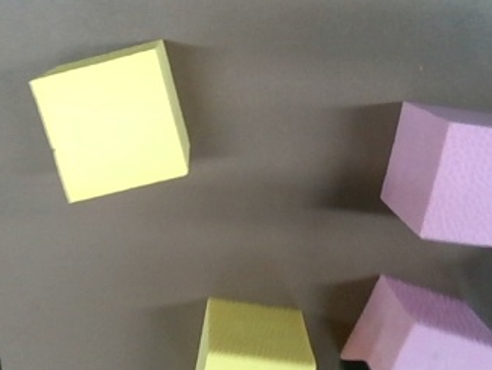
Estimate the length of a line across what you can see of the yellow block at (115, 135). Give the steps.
Actual size ≈ 6.4 cm
Edges: (95, 58), (130, 188)
Size in pixels = √((130 − 95)² + (188 − 58)²) = 135 px
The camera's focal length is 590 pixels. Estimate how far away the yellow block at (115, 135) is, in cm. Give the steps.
Distance = focal length × actual size / size in pixels = 590 × 6.4 / 135 = 28.0 cm
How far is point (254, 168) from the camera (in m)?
0.349
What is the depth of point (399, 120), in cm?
34.2
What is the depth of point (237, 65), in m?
0.331
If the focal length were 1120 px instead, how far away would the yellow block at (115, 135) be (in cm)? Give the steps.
Distance = focal length × actual size / size in pixels = 1120 × 6.4 / 135 = 53.1 cm
